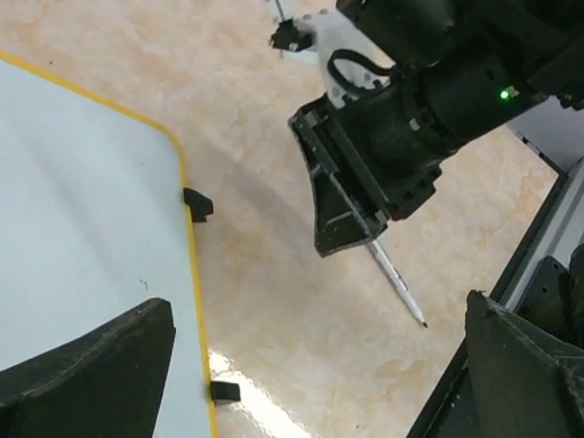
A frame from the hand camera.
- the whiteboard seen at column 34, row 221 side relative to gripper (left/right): left
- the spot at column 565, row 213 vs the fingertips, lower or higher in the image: higher
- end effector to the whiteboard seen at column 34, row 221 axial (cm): 12
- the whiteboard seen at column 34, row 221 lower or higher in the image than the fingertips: higher
